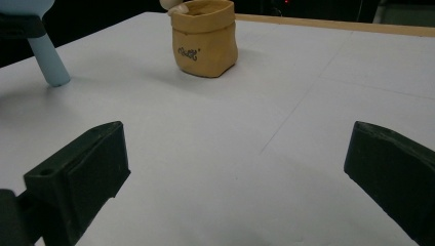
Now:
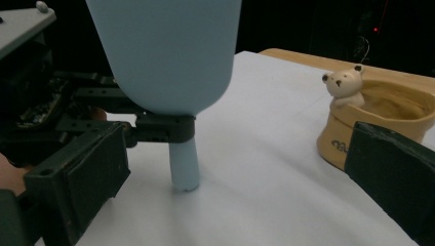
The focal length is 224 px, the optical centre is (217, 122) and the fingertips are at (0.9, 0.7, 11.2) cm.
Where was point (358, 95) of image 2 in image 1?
[181, 5]
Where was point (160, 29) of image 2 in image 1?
out of view
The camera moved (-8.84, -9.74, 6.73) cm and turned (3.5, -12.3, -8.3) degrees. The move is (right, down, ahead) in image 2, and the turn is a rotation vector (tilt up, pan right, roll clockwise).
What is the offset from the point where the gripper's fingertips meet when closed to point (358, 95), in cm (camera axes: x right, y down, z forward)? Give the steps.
Same point in image 1: (181, 5)
Lens distortion: small
Without the rotation = (181, 5) rotated by (-3.5, 12.3, 8.3) degrees = (245, 22)
Shift in x = 245 - 358 = -113 px
Pixels from centre = 245 - 217 = 28 px
Depth = (focal length * move right - pixels from centre * move ahead) / shift = (224 * (-8.84) - 28 * 6.73) / (-113) = (-1980.16 - 188.44) / (-113) = -2168.6 / (-113) = 19.2 cm
Right of the camera = (x - centre x) * depth / focal length = (358 - 217) * 19.2 / 224 = 12.1 cm
Down from the camera = (y - centre y) * depth / focal length = (95 - 122) * 19.2 / 224 = -2.3 cm
Offset = (right, down, depth) - fingertips = (12.1, -2.3, 19.2) - (0.9, 0.7, 11.2) = (11.2, -3.0, 8.0) cm
Would the fingertips close on that exact spot? no
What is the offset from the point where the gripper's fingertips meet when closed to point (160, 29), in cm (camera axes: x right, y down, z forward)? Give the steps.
Same point in image 1: out of view, so can't triangulate
Estimated depth: about 11.5 cm
Right of the camera = (x - centre x) * depth / focal length = (160 - 217) * 11.5 / 224 = -2.9 cm
Down from the camera = (y - centre y) * depth / focal length = (29 - 122) * 11.5 / 224 = -4.8 cm
Offset = (right, down, depth) - fingertips = (-2.9, -4.8, 11.5) - (0.9, 0.7, 11.2) = (-3.8, -5.5, 0.3) cm
Would the fingertips close on that exact spot? no
